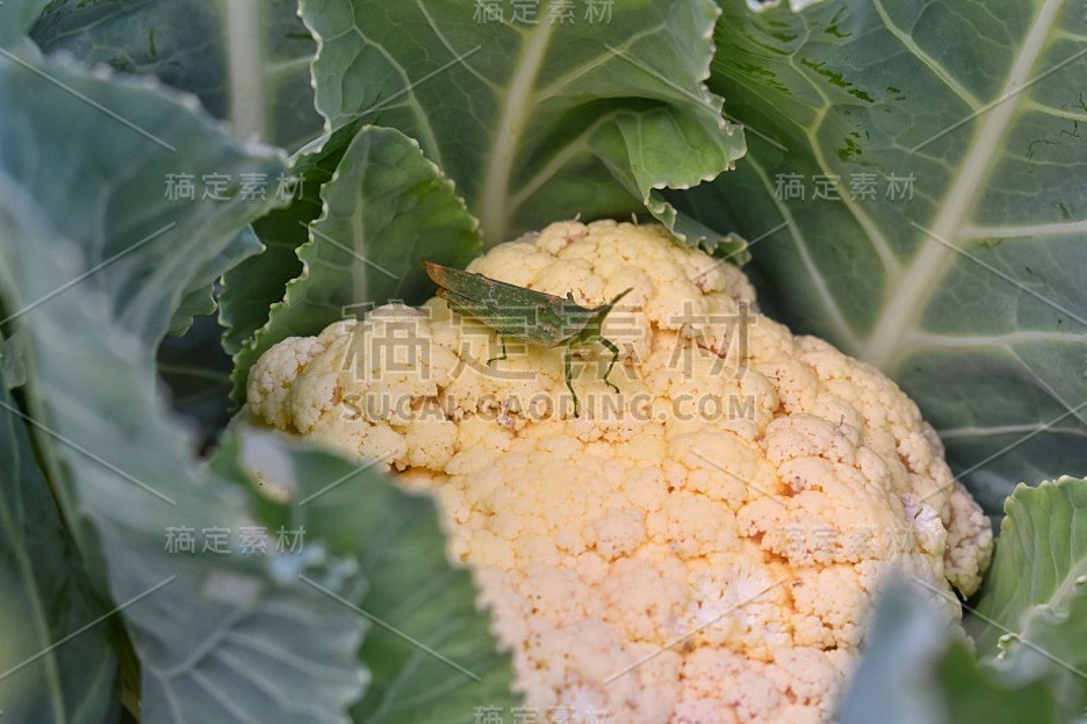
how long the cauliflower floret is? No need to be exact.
around 127 millimeters
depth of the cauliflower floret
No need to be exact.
around 281 millimeters
